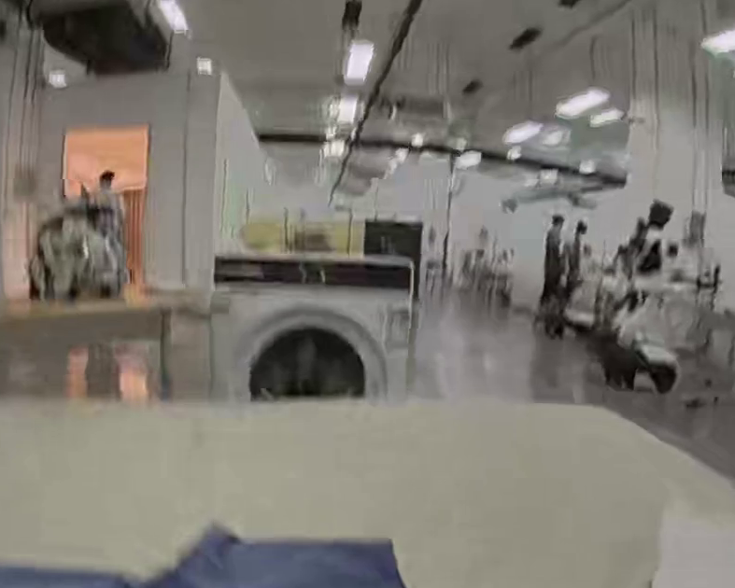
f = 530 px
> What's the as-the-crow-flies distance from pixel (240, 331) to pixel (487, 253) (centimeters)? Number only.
726.9
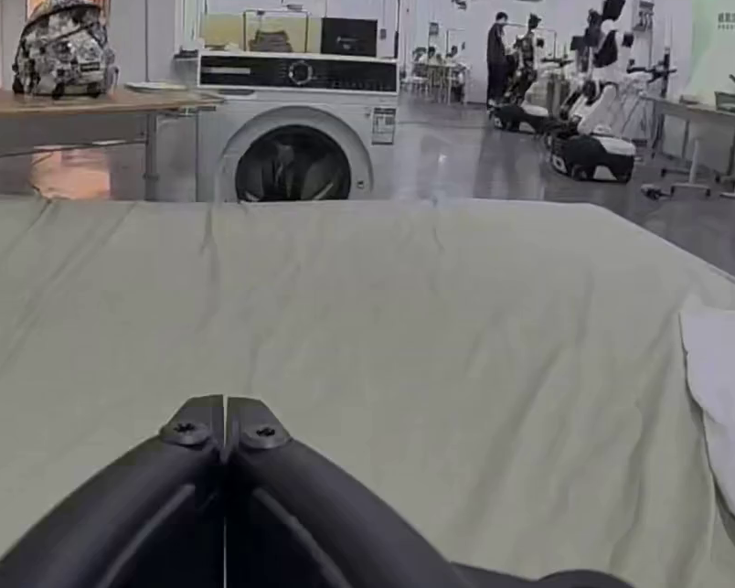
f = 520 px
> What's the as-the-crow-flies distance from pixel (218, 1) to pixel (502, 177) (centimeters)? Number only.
564.3
